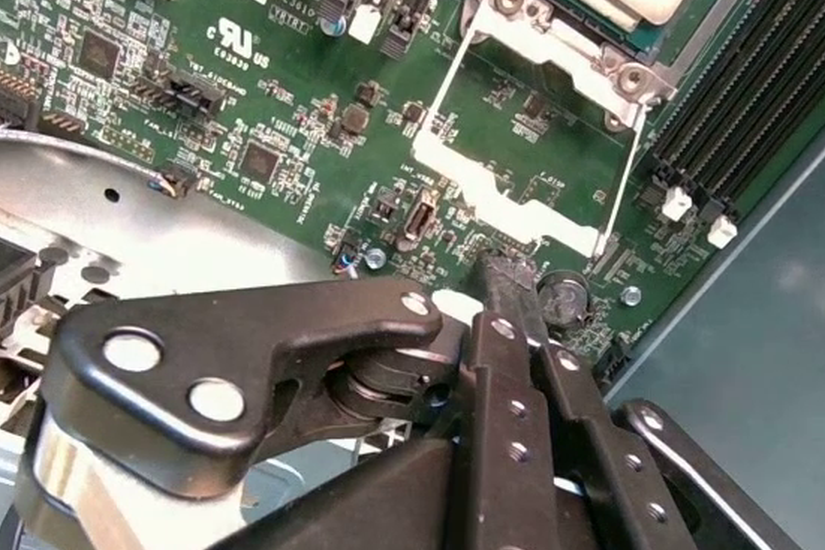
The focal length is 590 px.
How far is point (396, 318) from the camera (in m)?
0.11
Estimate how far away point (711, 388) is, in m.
0.20
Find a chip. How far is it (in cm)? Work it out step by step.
Pixel: (98, 59)
Endpoints: (90, 72), (107, 39)
Span in the image = √((107 − 90)² + (72 − 39)²) = 37 px
Physical span ≈ 1.2 cm
Depth = focal length × physical span / span in the image = 590 × 1.2 / 37 = 19.1 cm
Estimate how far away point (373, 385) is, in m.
0.11
